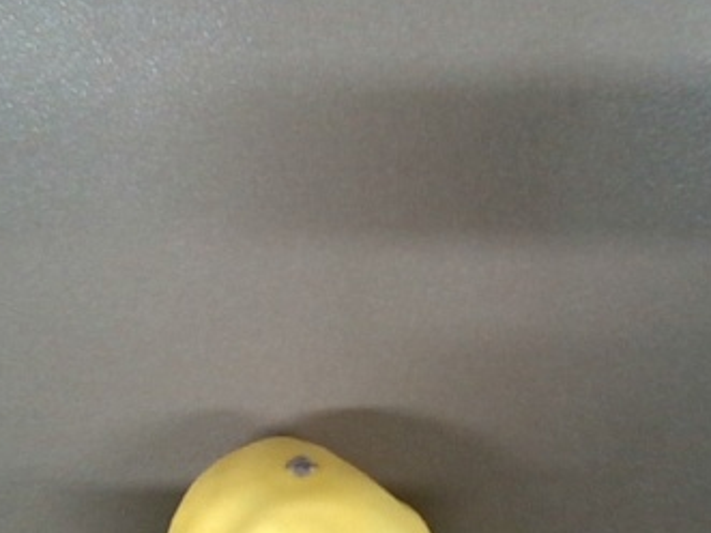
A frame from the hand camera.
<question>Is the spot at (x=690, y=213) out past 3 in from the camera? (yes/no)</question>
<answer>yes</answer>
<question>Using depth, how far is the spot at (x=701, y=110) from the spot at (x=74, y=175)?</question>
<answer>4.8 in</answer>
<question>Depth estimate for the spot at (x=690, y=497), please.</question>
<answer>6.7 in</answer>
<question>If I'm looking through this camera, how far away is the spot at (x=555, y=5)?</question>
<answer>6.1 in</answer>
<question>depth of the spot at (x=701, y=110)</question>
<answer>6.2 in</answer>
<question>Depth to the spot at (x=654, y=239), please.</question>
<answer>6.3 in</answer>
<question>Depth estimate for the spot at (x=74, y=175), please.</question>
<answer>6.5 in</answer>
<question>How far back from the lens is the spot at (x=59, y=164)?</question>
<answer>6.5 in</answer>
